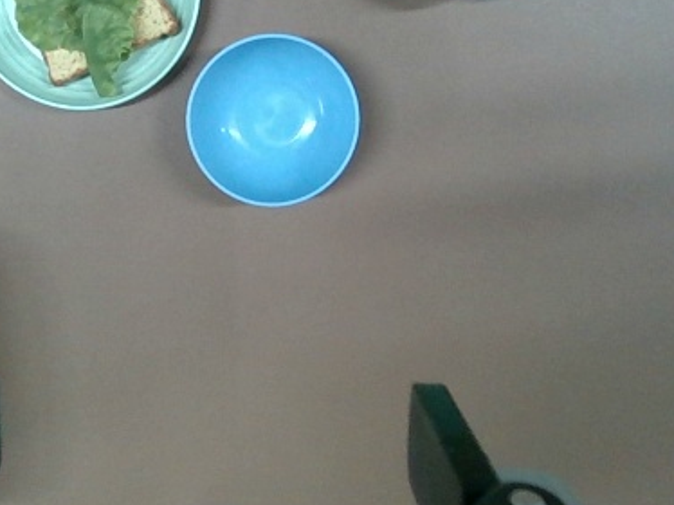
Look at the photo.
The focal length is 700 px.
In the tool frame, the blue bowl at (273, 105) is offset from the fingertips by 3.0 cm to the right, 6.8 cm up and 43.6 cm forward.
